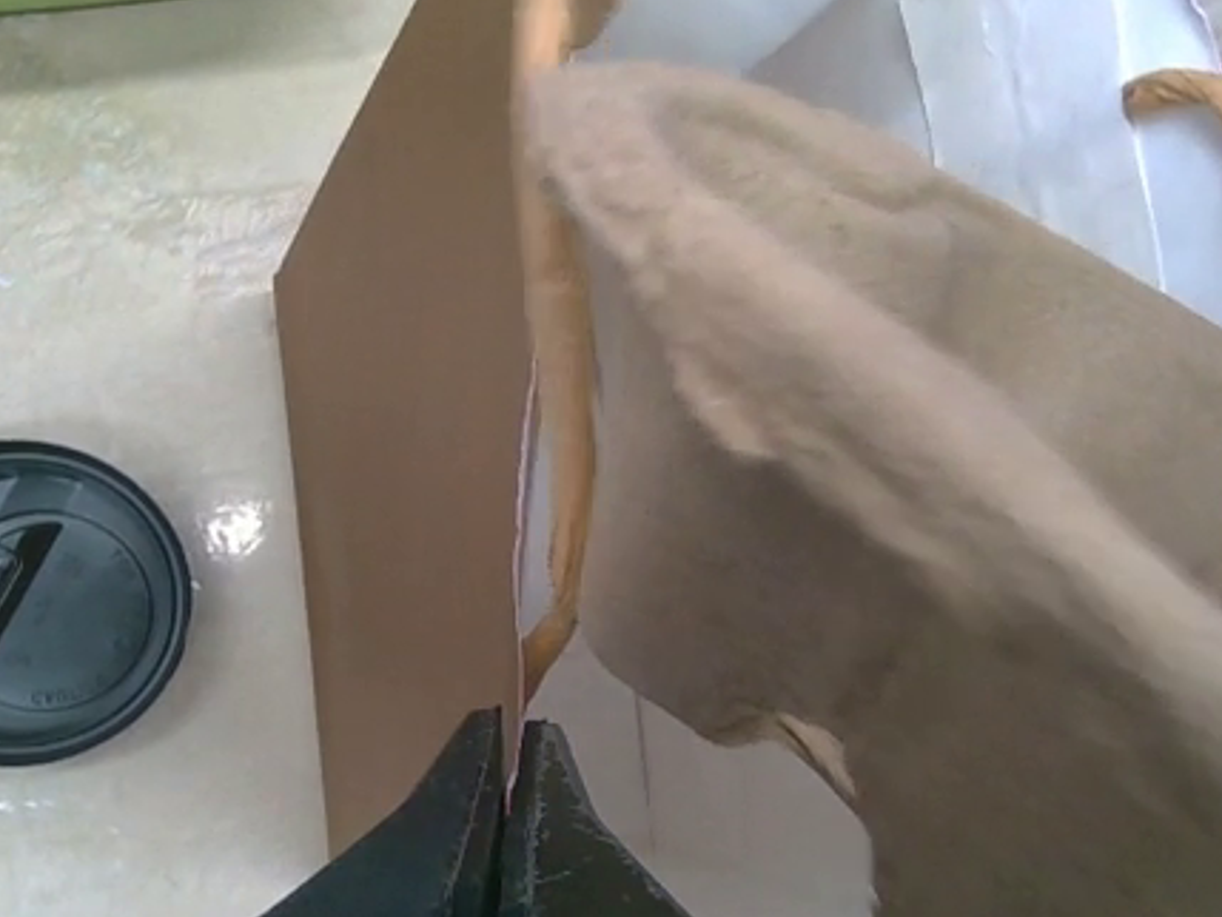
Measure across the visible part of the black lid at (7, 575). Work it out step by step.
Physical span ≈ 9.3 cm
Opposite edges: (7, 442), (7, 764)
Apparent span = 764 − 442 = 322 px
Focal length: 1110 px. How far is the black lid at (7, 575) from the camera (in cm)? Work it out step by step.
Distance = focal length × physical span ÷ apparent span = 1110 × 9.3 ÷ 322 = 32.1 cm
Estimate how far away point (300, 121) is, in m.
0.39
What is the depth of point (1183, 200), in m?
0.19
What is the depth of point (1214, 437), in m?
0.10
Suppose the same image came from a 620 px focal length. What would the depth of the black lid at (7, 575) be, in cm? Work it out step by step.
Distance = focal length × physical span ÷ apparent span = 620 × 9.3 ÷ 322 = 17.9 cm
